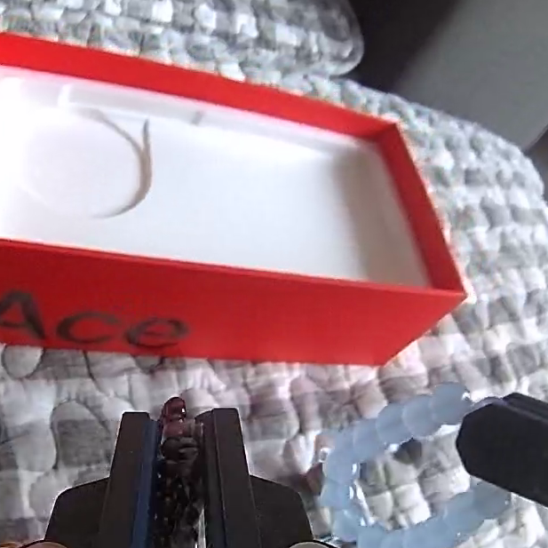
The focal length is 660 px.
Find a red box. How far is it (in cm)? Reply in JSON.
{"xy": [143, 204], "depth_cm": 22.9}
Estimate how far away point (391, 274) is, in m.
0.248
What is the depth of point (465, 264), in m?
0.342
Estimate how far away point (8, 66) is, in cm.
22.9
